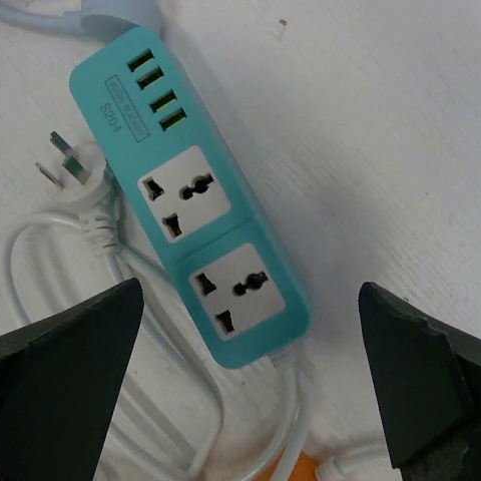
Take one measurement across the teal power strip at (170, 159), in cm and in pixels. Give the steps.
Real size ≈ 15.6 cm
Endpoints: (109, 45), (274, 350)
Apparent size = √((274 − 109)² + (350 − 45)²) = 347 px
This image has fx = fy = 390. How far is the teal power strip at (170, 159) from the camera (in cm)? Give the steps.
Depth = focal length × real size / apparent size = 390 × 15.6 / 347 = 17.5 cm
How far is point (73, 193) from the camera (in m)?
0.186
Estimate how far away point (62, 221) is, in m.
0.214
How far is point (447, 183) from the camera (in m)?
0.193
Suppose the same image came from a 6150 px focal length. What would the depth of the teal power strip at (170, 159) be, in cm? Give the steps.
Depth = focal length × real size / apparent size = 6150 × 15.6 / 347 = 276.5 cm
